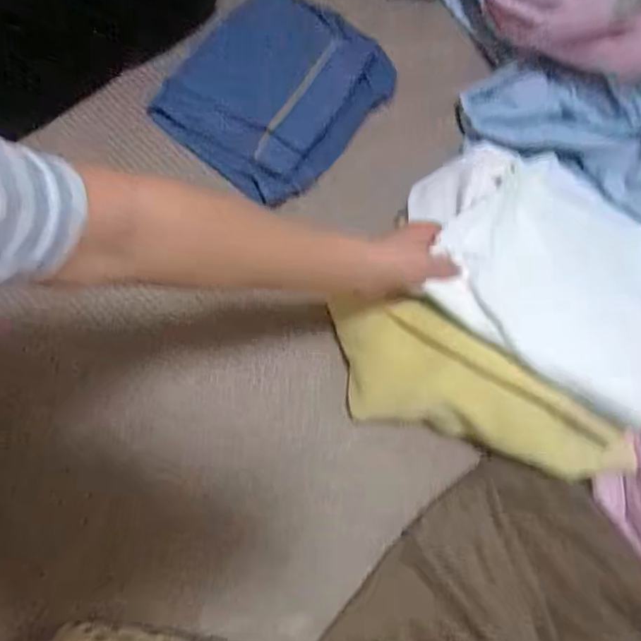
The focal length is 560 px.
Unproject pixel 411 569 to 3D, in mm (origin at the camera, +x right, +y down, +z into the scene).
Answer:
(96, 265, 620)

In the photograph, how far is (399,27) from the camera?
0.817 metres

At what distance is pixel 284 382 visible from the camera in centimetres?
67.4

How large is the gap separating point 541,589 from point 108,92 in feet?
2.529

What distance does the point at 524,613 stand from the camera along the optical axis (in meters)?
0.576

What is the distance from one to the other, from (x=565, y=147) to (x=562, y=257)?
177 millimetres

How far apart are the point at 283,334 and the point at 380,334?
5.38 inches

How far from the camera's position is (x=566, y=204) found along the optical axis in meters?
0.596

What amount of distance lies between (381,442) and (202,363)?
0.751 feet

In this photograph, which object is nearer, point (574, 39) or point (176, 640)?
point (176, 640)

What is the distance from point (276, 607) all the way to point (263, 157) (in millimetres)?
515

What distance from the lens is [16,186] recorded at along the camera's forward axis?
0.264m

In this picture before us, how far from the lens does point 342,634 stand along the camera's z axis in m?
0.596

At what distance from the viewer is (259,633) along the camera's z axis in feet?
1.958

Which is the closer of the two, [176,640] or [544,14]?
[176,640]

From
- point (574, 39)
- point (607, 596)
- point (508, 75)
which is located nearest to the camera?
point (607, 596)

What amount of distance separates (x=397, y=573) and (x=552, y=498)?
180 millimetres

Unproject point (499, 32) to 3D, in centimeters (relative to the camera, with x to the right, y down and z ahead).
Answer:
(22.7, -36.8, 71.0)

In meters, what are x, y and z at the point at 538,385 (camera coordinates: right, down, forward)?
(0.200, 0.058, 0.532)

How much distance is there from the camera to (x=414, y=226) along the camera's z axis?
1.684 ft

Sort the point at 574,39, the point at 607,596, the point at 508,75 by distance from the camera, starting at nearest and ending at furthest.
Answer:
1. the point at 607,596
2. the point at 574,39
3. the point at 508,75

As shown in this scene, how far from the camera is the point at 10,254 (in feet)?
0.879
